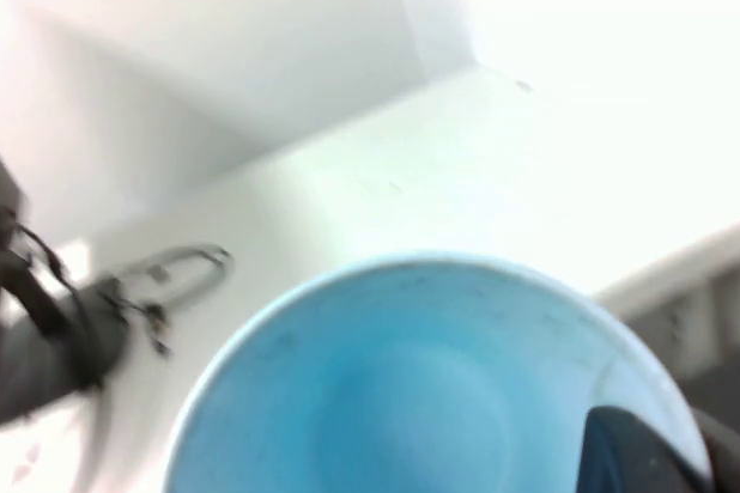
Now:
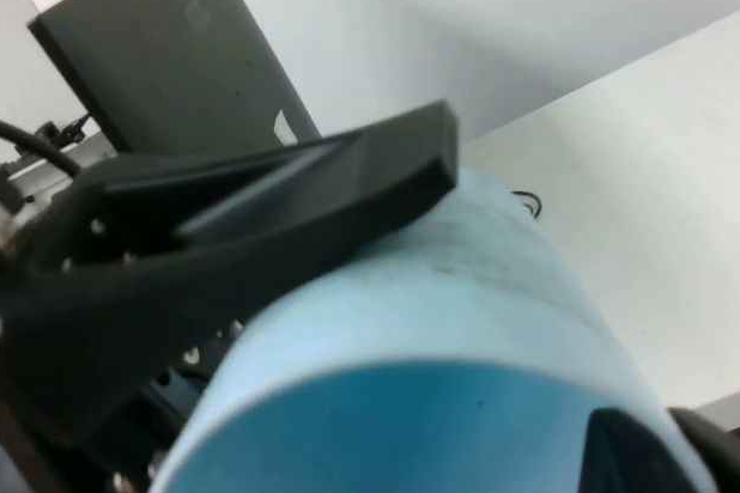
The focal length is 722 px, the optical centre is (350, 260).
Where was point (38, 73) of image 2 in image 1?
out of view
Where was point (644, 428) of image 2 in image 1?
on the gripper
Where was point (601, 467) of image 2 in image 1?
on the gripper
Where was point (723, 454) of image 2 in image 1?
on the gripper
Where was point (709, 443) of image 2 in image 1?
on the gripper
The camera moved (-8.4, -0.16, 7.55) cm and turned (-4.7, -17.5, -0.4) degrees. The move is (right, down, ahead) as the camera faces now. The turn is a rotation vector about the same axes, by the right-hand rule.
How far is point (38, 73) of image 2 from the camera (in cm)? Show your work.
In image 1: out of view, so can't triangulate
Depth by eye ≈ 96.2 cm
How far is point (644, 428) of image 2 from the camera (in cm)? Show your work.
In image 1: it moves with the camera, so can't triangulate
Depth by eye ≈ 10.1 cm
